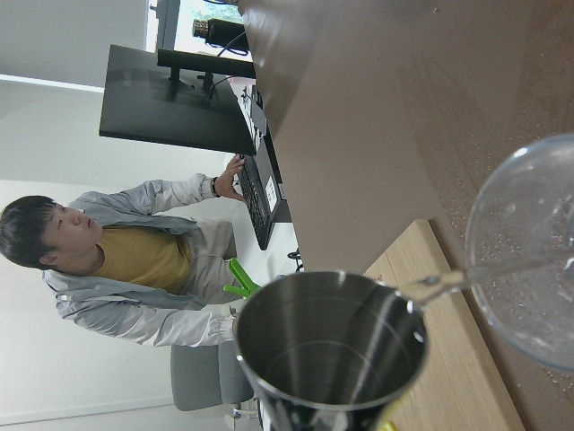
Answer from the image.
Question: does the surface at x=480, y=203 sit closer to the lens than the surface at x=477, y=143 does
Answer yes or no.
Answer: yes

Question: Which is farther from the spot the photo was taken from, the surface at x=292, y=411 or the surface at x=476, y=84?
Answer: the surface at x=476, y=84

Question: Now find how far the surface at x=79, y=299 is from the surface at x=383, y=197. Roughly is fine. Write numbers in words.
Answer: one thousand one hundred forty-nine millimetres

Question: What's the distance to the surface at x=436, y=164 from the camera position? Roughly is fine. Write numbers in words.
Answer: four hundred thirty-one millimetres

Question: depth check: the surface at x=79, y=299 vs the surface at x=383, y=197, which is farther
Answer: the surface at x=79, y=299

